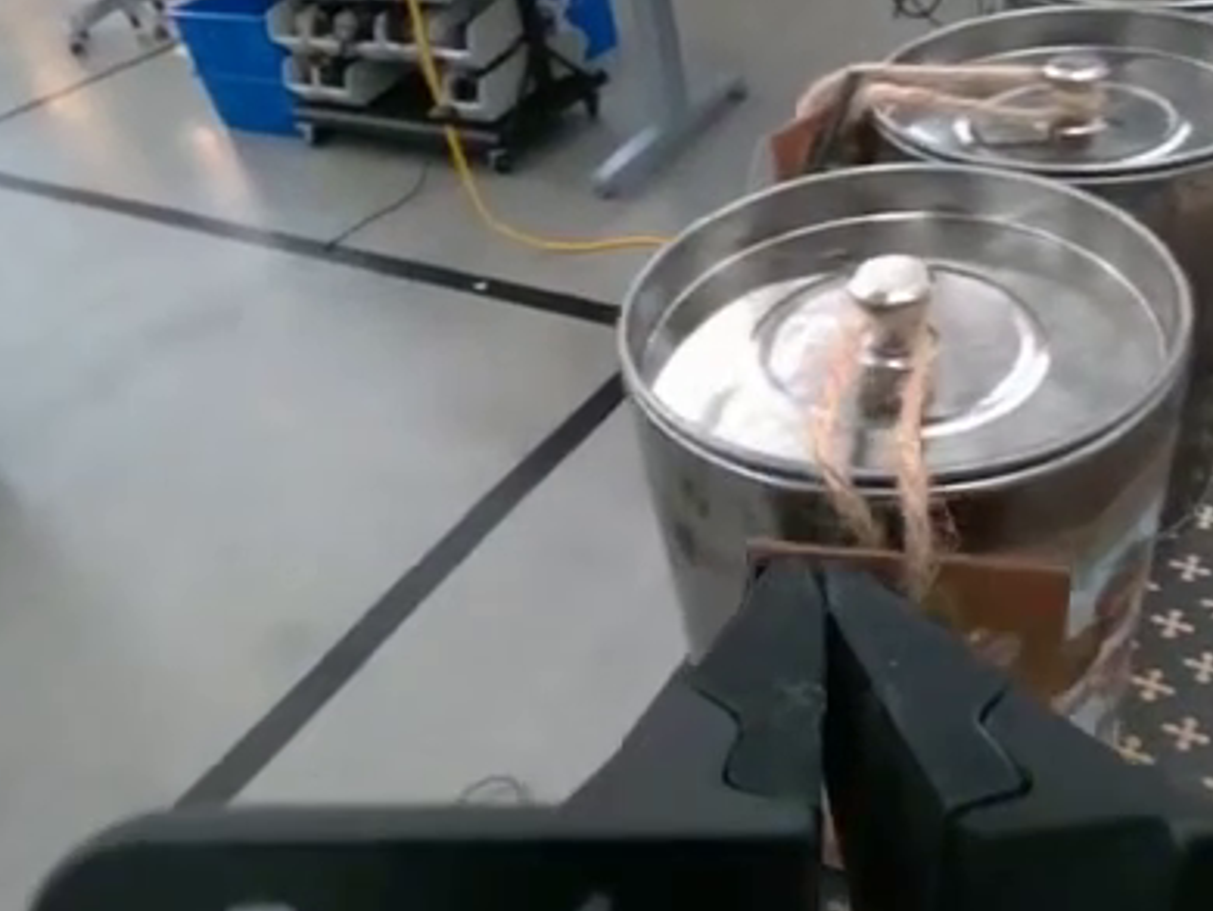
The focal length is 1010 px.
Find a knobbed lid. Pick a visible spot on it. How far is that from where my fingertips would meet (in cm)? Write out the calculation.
Where the fingertips would meet: pixel (823, 615), depth ≈ 11.0 cm
Knobbed lid: pixel (1003, 240), depth ≈ 14.8 cm
Ahead = object depth - fingertip depth = 14.8 - 11.0 = 3.8 cm
Right of the fingertips ≈ 3.0 cm
Down from the fingertips ≈ -4.8 cm
Straight-line distance = √(ahead² + right² + down²) = √(3.8² + 3.0² + (-4.8)²) = 6.8 cm
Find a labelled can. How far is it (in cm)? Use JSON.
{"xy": [1049, 278], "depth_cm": 14.1}
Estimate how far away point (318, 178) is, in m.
2.982
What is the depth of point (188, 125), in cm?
348.5
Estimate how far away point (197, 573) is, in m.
1.714
